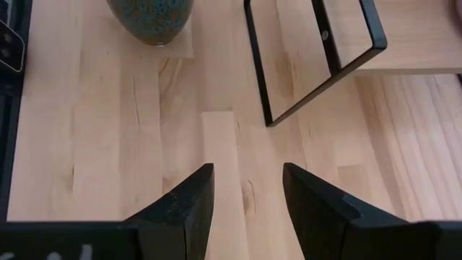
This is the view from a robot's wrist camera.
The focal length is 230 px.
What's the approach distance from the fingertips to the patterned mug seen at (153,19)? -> Estimated 166 mm.
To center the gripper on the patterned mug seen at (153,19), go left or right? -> Hmm, left.
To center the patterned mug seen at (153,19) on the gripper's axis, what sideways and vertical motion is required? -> The gripper should go 88 mm left and 79 mm up.
